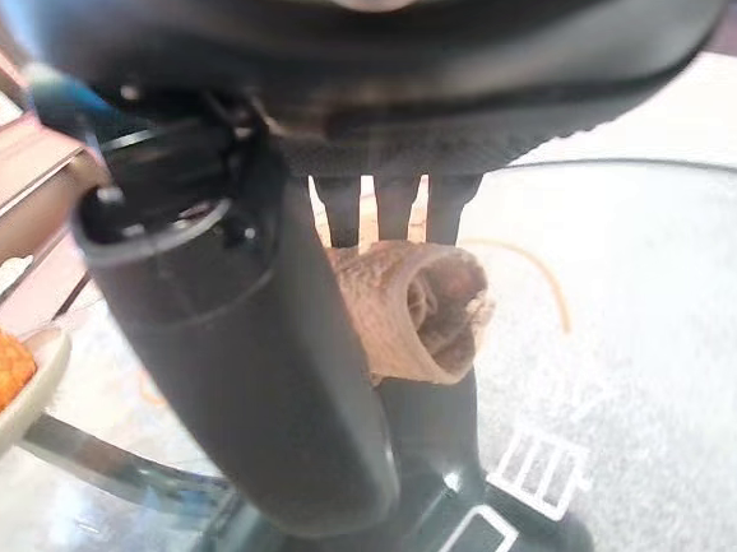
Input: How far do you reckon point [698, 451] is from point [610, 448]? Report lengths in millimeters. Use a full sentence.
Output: As the crow flies, point [698, 451] to point [610, 448] is 19 millimeters.
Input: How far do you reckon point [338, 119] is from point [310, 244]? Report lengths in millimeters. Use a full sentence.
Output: As the crow flies, point [338, 119] to point [310, 244] is 21 millimeters.
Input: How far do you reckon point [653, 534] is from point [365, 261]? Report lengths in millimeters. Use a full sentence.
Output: As the crow flies, point [653, 534] to point [365, 261] is 95 millimeters.
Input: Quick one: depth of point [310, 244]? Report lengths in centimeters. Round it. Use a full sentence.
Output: Point [310, 244] appears at a camera distance of 7 centimeters.
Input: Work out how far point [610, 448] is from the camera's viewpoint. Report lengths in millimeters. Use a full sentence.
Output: Measured from the camera, point [610, 448] is 107 millimeters away.
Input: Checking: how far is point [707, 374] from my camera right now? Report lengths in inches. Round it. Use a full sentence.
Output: From where the picture was taken, point [707, 374] is about 4 inches away.
